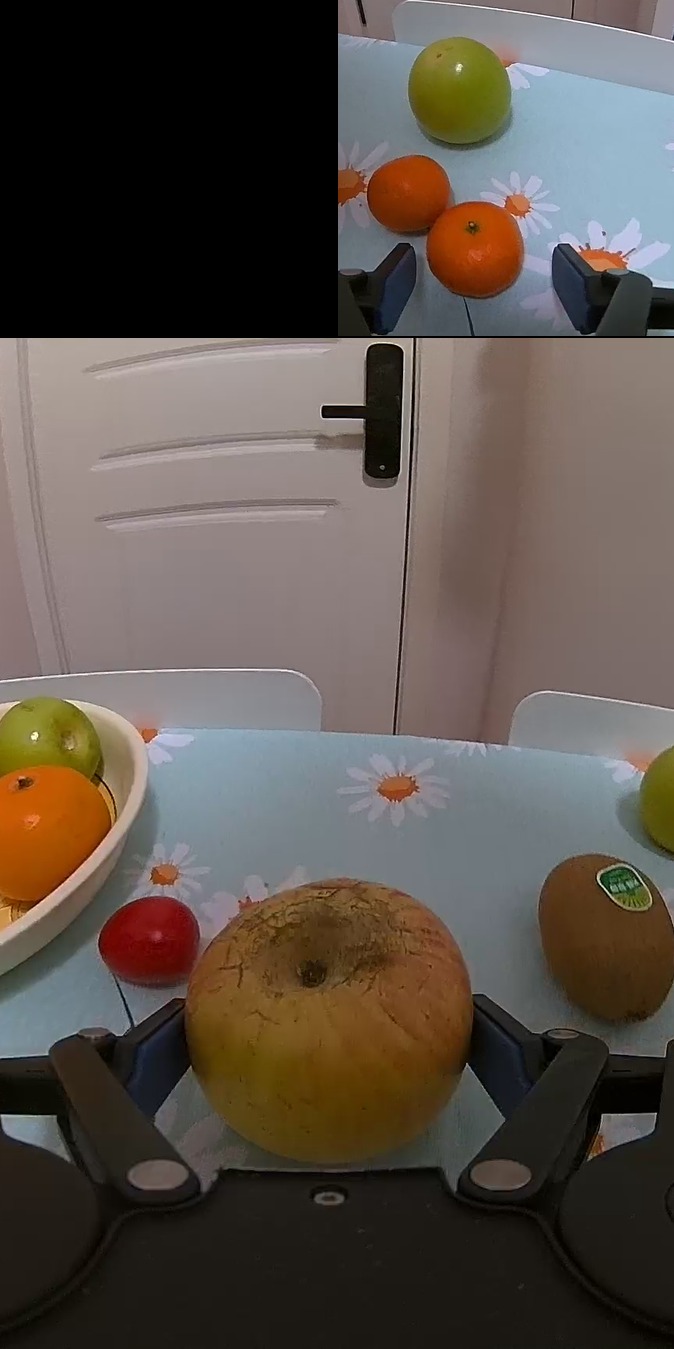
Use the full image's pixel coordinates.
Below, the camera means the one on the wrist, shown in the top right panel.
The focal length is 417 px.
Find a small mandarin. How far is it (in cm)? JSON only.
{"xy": [475, 248], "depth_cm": 14.9}
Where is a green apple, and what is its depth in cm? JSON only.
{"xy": [459, 90], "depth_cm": 19.4}
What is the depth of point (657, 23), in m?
0.286
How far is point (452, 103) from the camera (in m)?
0.196
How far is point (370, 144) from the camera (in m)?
0.228
